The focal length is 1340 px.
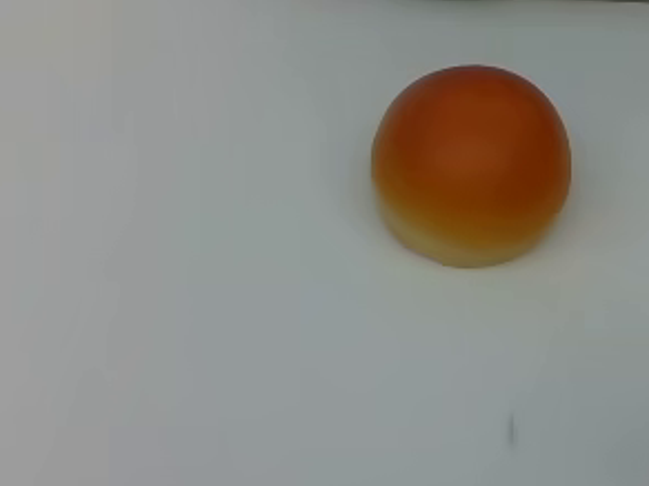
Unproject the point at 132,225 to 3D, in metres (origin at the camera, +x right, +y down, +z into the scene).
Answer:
(-0.064, -0.006, 0.464)

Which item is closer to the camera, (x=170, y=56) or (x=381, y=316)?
(x=381, y=316)

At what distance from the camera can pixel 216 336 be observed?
0.436m

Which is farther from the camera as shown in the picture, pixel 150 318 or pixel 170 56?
pixel 170 56

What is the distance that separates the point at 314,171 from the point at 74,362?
107 millimetres

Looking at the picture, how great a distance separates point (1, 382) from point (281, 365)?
85 millimetres

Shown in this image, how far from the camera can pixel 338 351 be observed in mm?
431

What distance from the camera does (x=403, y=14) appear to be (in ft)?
1.724

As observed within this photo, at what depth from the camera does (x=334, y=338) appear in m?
0.434

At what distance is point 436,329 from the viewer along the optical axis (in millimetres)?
435

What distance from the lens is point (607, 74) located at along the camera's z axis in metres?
0.504

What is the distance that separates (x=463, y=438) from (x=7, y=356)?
14.4 centimetres

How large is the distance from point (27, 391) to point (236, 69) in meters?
0.150

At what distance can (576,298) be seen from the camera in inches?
17.36

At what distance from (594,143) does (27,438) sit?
0.219 meters

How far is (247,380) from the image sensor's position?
42.5 centimetres

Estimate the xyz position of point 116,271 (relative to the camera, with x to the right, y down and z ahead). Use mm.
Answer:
(-68, 10, 452)

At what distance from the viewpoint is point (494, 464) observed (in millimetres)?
404

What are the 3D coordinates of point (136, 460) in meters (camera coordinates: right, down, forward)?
(-0.055, 0.065, 0.409)

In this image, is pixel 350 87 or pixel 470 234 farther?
pixel 350 87
